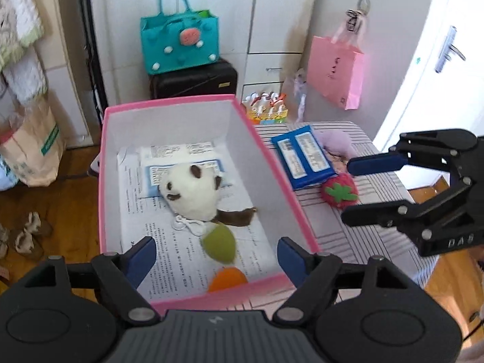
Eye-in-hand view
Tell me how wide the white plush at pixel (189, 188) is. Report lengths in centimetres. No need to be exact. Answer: Something like 8 cm.
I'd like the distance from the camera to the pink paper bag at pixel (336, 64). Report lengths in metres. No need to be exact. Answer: Roughly 0.92 m from the viewpoint.
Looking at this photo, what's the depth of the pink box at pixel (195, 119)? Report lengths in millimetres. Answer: That's 402 mm.
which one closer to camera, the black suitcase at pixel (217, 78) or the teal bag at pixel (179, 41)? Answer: The teal bag is the nearer one.
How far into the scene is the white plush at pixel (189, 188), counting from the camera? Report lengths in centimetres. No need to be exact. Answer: That's 31 cm.
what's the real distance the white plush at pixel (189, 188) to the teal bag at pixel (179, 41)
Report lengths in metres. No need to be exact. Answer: ~0.74 m
